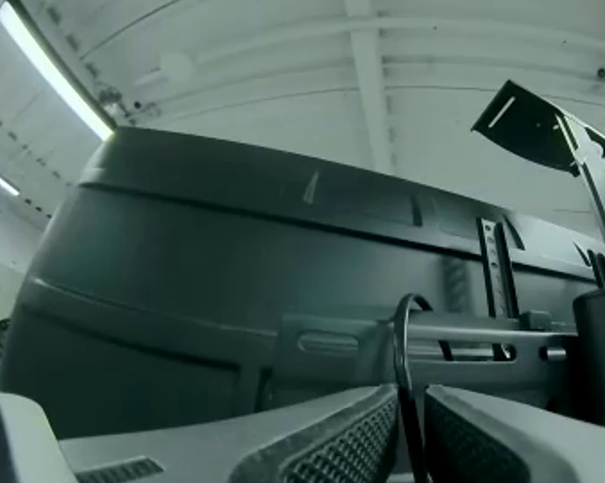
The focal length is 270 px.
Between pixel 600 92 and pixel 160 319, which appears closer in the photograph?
pixel 160 319

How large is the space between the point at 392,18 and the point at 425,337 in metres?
1.234

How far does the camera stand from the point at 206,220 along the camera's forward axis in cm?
27.7

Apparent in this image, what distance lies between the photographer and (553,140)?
0.298 metres

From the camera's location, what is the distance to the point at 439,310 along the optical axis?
232 millimetres

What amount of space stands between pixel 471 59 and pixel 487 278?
1.417m

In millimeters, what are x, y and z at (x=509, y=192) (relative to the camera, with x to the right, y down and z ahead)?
(1642, -438, 1751)

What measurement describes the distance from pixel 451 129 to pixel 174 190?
1.708 meters

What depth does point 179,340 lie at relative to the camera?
220 millimetres

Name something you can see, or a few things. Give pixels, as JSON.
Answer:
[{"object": "thin black cable", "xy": [401, 322]}]

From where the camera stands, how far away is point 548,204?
5.611ft

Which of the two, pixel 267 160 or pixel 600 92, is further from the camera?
pixel 600 92

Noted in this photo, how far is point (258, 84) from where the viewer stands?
1.615 metres

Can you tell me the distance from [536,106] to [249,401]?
0.493m

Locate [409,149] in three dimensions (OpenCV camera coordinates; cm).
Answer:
(69.9, -65.5, 172.7)

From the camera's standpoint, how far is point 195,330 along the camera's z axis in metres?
0.224

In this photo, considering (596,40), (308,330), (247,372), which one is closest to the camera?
(308,330)

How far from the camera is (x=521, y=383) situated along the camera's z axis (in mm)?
116
